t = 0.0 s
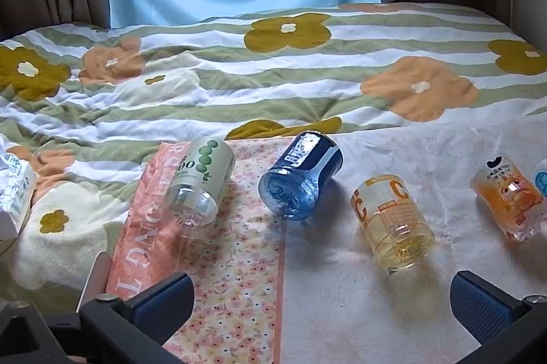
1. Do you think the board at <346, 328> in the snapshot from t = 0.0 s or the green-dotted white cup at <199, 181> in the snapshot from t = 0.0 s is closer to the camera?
the board
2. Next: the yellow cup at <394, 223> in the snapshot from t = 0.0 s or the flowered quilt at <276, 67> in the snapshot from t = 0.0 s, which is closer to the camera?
the yellow cup
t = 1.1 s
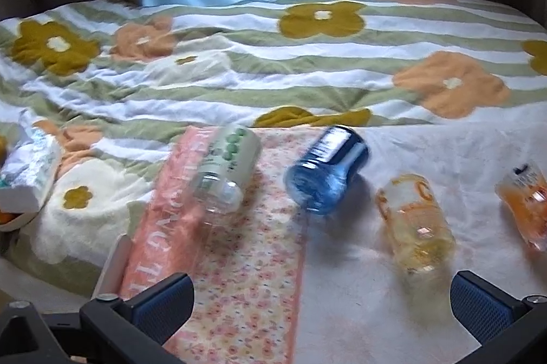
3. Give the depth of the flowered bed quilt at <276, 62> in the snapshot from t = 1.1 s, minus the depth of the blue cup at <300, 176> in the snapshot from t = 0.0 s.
60.6 centimetres
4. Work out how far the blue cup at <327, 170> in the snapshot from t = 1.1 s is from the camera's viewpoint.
40.7 centimetres
